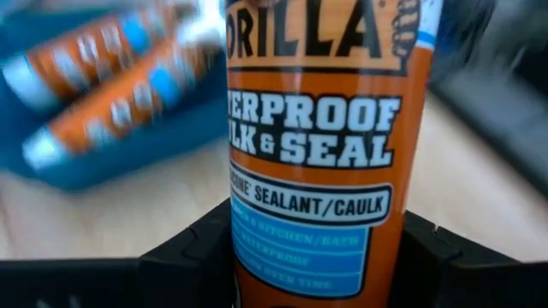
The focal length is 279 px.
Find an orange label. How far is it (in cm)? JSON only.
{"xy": [313, 146], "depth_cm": 5.3}
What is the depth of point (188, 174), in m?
0.278
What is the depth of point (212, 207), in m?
0.265
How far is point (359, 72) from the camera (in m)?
0.050
